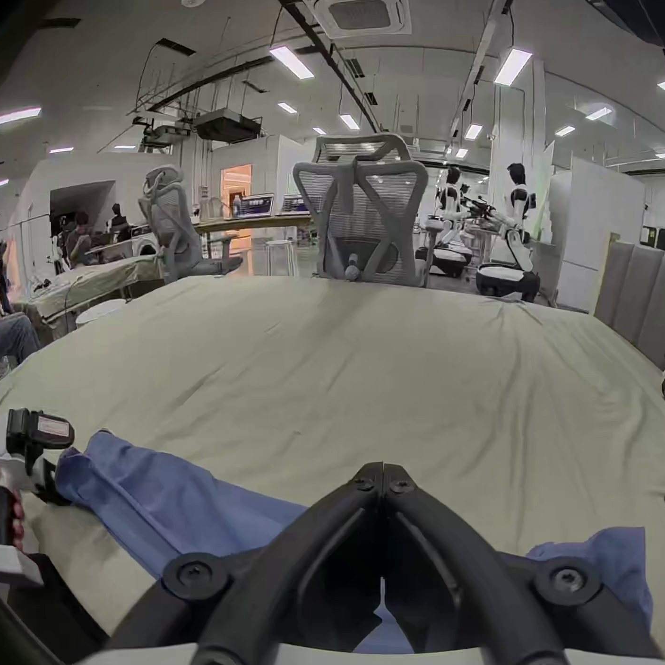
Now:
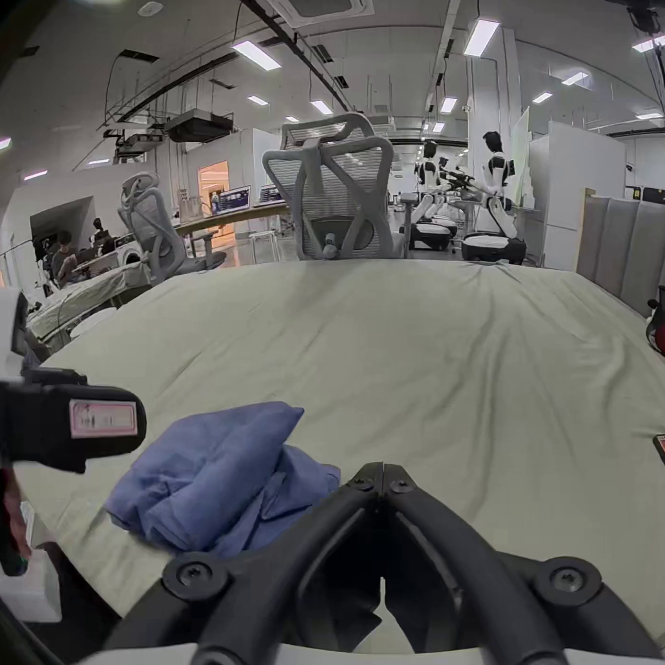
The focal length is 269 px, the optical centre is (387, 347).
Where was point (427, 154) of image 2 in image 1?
[450, 180]
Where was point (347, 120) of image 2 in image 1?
[384, 141]
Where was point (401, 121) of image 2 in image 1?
[426, 144]
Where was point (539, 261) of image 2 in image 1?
[551, 296]
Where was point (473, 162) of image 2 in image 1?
[494, 191]
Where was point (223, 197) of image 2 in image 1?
[245, 201]
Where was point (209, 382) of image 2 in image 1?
[225, 407]
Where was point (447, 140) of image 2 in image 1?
[469, 167]
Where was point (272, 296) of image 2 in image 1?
[292, 315]
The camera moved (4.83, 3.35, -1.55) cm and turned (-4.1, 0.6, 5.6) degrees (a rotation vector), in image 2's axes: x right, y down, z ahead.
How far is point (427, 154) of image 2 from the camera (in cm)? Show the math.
Match in image 1: (450, 180)
Lens distortion: too large to triangulate
Estimated depth ≈ 302.2 cm
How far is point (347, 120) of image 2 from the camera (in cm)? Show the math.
Match in image 1: (384, 141)
Lens distortion: too large to triangulate
Estimated depth ≈ 69.4 cm
